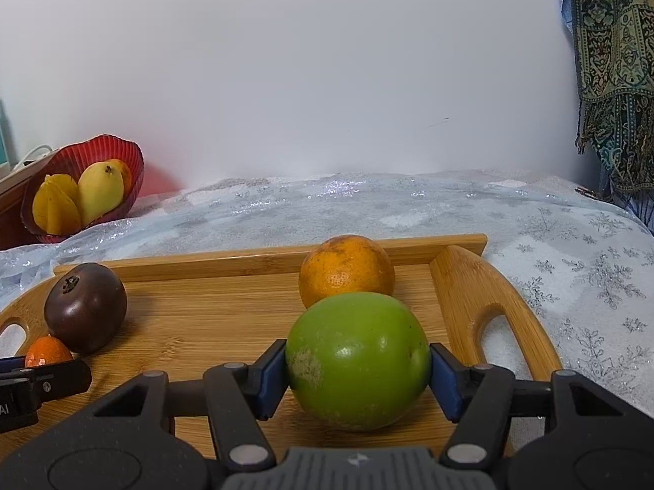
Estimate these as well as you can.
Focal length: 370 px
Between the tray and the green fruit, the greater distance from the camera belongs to the tray.
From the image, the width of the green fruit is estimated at 0.047 m.
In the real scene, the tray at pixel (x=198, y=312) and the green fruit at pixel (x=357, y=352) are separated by 0.162 m, point to point.
